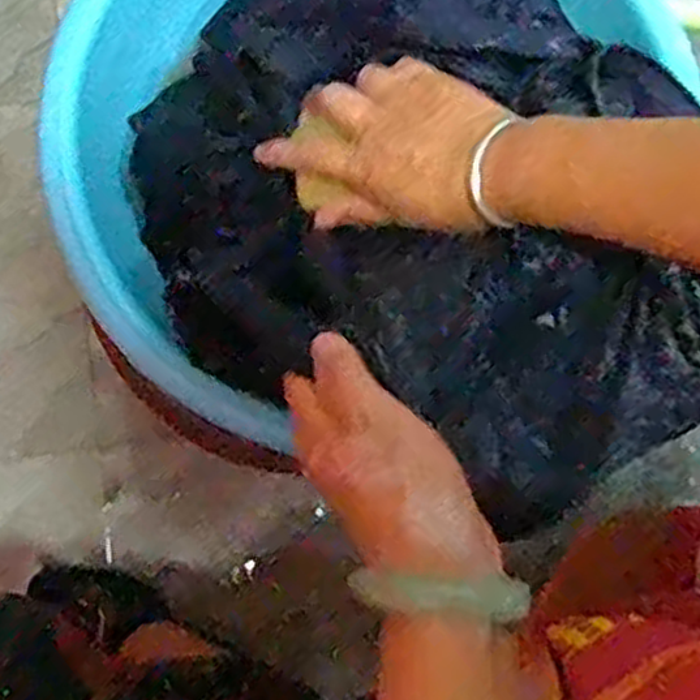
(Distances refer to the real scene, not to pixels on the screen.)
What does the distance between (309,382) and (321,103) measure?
21.8 cm

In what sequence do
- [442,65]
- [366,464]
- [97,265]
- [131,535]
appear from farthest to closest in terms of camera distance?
[131,535], [442,65], [97,265], [366,464]

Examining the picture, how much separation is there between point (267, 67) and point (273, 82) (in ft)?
0.034

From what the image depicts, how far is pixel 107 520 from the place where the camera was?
710mm

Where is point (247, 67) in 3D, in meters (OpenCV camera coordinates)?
(-0.061, -0.170, 0.529)

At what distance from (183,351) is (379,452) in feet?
0.527

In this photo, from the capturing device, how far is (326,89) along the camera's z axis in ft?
1.703

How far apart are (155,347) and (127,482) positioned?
280mm

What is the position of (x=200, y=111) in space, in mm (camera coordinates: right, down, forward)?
(-90, -145, 532)

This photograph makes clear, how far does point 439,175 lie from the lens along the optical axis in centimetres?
47.6

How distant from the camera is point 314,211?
0.521 m

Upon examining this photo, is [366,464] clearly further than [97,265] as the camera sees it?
No

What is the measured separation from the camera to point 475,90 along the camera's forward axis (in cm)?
48.7

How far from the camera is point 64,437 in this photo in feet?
2.346

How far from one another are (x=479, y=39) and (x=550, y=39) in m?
0.040

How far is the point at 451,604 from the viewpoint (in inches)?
13.20

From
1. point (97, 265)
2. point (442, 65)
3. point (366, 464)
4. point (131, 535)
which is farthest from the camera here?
point (131, 535)

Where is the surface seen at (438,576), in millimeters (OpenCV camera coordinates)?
(29, 77, 337)

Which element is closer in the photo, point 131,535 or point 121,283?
point 121,283

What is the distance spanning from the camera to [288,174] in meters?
0.521

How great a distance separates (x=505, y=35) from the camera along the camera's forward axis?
521 mm

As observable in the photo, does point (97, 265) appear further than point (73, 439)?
No

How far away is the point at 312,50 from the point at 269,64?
2.7 cm
